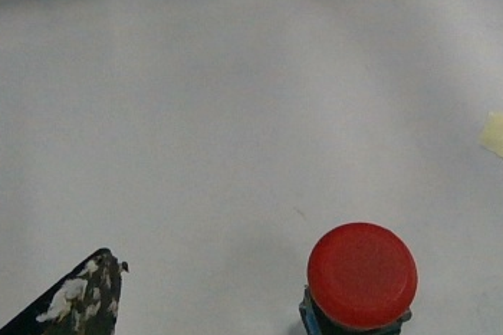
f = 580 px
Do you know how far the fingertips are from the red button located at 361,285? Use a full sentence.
The distance separating the red button located at 361,285 from the fingertips is 99 mm.
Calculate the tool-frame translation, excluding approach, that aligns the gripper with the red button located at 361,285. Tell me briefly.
It's 8 mm to the right and 73 mm down.
